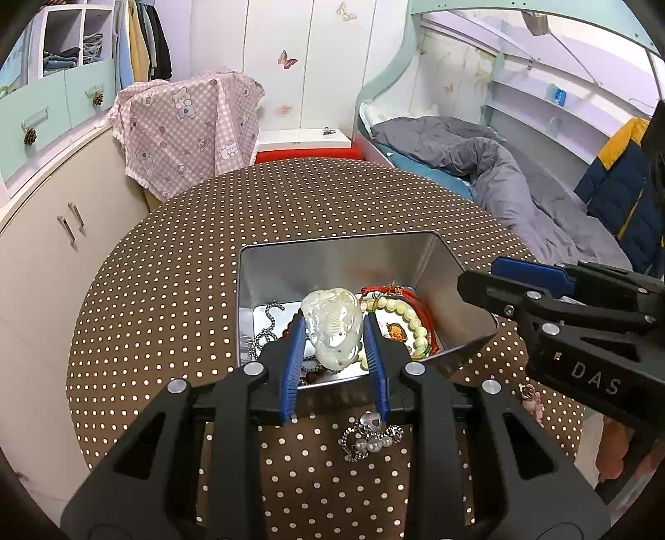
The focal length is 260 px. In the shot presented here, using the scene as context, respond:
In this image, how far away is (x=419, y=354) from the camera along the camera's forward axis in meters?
0.174

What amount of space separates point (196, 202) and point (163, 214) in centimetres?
4.9

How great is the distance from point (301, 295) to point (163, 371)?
12.7cm

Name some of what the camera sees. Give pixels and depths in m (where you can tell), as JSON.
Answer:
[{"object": "pale carved jade pendant", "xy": [332, 325], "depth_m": 0.117}, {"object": "pale bead bracelet", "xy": [405, 315]}, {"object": "open metal box", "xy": [340, 241], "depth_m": 0.168}, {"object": "round table", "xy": [332, 195], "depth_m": 0.333}]

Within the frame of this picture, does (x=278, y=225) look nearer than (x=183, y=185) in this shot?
Yes

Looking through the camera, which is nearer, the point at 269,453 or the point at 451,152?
the point at 269,453

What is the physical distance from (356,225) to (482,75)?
2.165m

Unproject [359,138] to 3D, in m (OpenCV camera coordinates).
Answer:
(0.174, -0.786, 1.574)

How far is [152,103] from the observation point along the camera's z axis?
65.5 cm

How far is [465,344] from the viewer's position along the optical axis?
114 mm

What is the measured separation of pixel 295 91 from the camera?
1.376 meters

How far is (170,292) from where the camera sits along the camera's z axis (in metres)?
0.197

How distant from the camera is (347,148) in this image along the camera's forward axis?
55.49 inches

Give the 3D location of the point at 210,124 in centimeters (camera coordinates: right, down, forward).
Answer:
(-45.7, -49.4, 78.7)

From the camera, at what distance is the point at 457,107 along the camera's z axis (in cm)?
161.0

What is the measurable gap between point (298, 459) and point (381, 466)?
0.052m

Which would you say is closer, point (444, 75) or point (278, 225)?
point (278, 225)

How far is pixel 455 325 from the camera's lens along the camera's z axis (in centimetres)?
16.5
